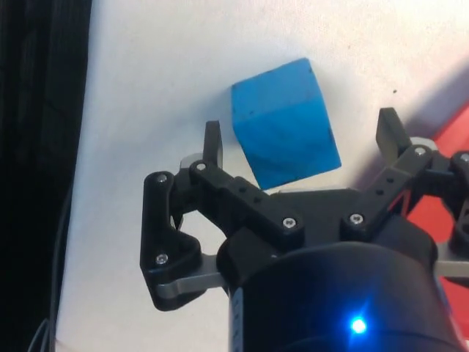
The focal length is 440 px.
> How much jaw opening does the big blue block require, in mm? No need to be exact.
49
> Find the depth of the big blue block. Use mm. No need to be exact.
235
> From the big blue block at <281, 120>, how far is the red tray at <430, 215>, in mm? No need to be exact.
174
